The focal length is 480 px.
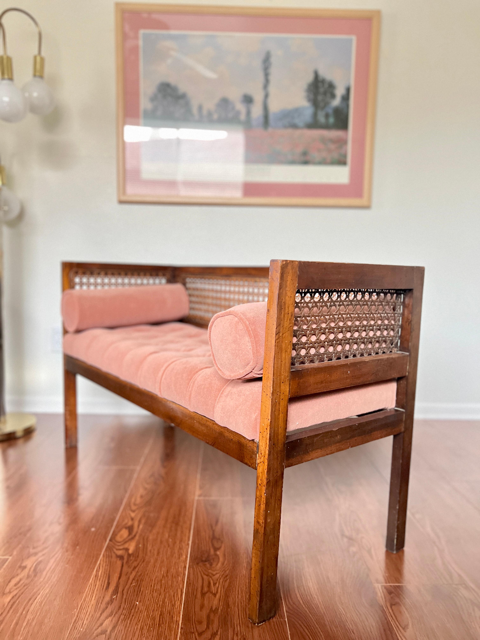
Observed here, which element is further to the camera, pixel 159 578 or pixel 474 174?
pixel 474 174

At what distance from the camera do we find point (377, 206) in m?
2.16

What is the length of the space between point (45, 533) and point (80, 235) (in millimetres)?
1347

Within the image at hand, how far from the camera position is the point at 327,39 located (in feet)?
6.70

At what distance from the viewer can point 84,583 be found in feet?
3.34

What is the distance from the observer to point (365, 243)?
219 centimetres

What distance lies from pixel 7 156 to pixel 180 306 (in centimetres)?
105

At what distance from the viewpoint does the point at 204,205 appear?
7.05 ft

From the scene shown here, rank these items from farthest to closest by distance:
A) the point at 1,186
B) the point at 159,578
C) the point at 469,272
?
the point at 469,272
the point at 1,186
the point at 159,578

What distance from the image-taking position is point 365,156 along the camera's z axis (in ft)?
6.90

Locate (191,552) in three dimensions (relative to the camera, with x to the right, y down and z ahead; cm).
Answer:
(-11, 55, 114)

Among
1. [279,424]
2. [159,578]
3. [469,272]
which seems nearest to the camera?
[279,424]

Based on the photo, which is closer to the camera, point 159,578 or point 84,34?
point 159,578

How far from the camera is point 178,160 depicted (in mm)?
2102

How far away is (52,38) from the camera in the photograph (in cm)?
204

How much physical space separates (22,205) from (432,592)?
208cm

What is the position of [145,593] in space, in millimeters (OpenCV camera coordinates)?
(-195, 563, 990)

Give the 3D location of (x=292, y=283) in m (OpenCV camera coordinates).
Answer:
(0.09, -0.06, 0.84)

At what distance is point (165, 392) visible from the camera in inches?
45.3

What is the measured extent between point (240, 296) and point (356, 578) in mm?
1031

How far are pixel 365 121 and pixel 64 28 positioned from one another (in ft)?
4.41

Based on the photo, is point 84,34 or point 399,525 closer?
point 399,525

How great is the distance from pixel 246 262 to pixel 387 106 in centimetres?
92
